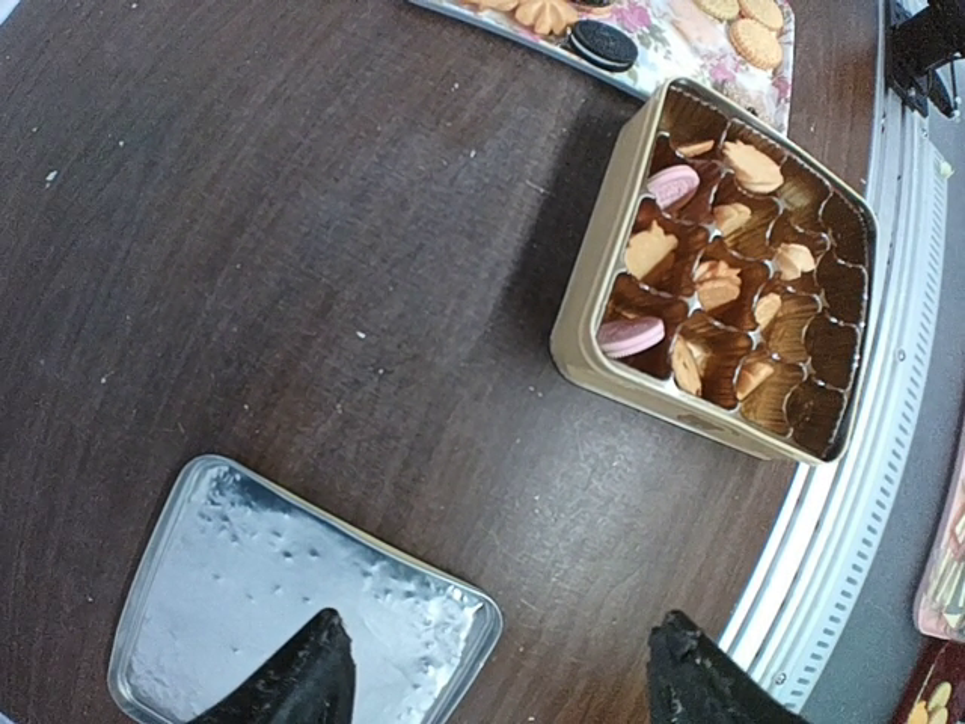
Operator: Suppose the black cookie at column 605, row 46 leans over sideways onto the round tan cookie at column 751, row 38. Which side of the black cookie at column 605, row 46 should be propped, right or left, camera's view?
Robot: Right
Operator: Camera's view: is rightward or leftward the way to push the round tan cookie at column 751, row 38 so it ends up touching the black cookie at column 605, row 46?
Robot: Leftward
